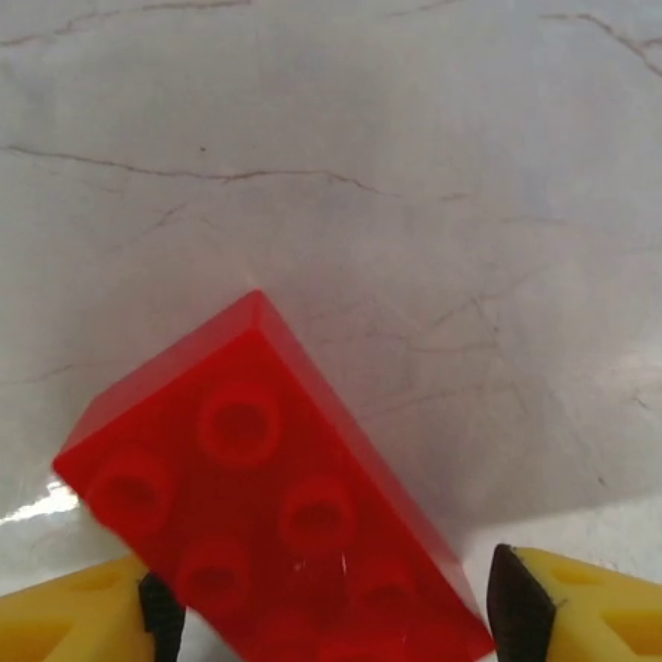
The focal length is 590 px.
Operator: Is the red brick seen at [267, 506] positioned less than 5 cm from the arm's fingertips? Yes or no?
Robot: Yes.
